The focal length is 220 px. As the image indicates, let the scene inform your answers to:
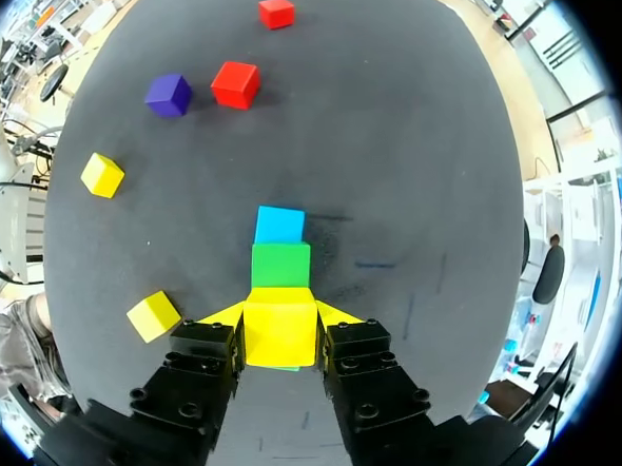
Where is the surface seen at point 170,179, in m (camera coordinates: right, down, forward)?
(-0.120, -0.045, 0.160)

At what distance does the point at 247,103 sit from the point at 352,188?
0.114 m

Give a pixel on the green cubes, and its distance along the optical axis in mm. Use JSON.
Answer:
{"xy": [279, 264], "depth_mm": 115}

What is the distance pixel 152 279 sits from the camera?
157 millimetres

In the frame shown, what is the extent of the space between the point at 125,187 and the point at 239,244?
0.428 feet

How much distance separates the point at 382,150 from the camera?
0.583 ft

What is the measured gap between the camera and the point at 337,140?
0.174 meters

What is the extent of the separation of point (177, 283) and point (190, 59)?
0.235 m

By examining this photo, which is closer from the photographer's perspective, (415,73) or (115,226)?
(115,226)

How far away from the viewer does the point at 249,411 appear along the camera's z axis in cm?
16.3

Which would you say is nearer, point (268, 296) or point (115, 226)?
point (268, 296)

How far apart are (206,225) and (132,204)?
83mm

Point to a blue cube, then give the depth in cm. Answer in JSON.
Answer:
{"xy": [279, 226], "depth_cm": 14.0}

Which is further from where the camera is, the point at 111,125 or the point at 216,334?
the point at 111,125

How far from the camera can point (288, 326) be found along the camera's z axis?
92mm

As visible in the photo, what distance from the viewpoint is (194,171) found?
0.533ft

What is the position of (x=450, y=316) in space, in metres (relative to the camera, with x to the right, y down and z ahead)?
(0.144, 0.086, 0.184)

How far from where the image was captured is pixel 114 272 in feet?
0.498

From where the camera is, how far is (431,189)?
0.182 metres

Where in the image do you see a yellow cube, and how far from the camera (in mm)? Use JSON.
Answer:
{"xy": [279, 331], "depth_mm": 91}
